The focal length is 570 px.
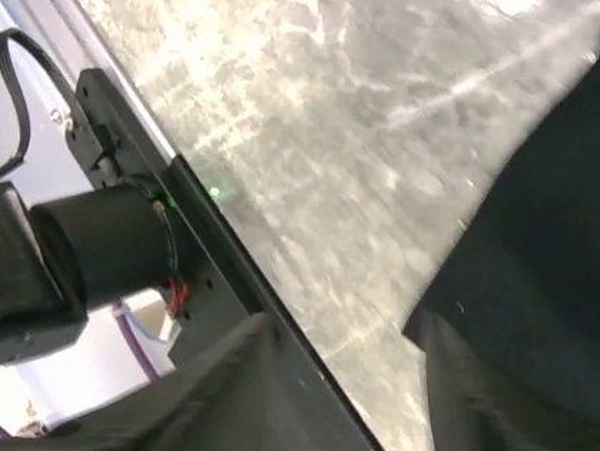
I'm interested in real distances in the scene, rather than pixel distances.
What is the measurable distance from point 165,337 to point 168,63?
0.179 metres

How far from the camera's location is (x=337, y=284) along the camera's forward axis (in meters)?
0.260

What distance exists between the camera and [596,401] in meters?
0.178

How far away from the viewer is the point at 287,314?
0.296 metres

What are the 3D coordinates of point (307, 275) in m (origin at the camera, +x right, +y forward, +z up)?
(0.004, 0.274, -0.024)

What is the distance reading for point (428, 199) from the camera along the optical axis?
21.0 cm

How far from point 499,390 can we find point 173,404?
0.052 m

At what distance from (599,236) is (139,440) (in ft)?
0.488

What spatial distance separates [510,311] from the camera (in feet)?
0.639

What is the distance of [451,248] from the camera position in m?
0.208

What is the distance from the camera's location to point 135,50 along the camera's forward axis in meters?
0.324

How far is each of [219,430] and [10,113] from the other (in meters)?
0.452

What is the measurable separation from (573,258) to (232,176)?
17.5cm

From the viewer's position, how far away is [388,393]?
0.255m

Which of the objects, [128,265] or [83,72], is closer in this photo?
[128,265]

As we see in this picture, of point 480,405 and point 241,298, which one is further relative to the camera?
point 241,298

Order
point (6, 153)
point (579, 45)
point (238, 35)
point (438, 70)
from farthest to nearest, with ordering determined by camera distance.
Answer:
point (6, 153) > point (238, 35) > point (438, 70) > point (579, 45)

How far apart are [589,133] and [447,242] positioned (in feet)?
0.219

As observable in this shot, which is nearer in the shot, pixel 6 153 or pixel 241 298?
pixel 241 298

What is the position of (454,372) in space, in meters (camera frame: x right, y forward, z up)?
(0.028, 0.098, -0.027)

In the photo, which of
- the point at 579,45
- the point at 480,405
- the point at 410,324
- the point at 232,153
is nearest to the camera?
the point at 480,405

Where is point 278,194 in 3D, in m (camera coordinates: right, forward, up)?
(-0.010, 0.272, 0.015)

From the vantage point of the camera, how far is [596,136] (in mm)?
159
